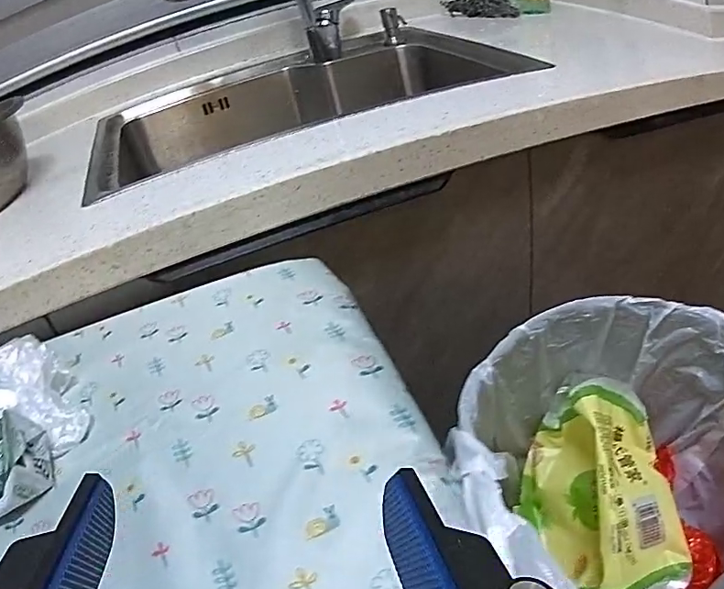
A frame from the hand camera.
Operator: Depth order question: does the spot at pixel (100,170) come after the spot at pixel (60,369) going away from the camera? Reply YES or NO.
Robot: YES.
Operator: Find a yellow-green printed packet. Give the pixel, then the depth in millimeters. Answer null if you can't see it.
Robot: (606,489), 335 mm
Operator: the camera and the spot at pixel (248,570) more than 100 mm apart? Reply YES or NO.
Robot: YES.
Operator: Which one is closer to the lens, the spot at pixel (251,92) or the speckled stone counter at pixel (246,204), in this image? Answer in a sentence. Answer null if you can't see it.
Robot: In the comparison between the spot at pixel (251,92) and the speckled stone counter at pixel (246,204), the closer to the camera is the speckled stone counter at pixel (246,204).
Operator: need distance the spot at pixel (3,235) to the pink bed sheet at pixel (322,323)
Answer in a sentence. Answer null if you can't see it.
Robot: null
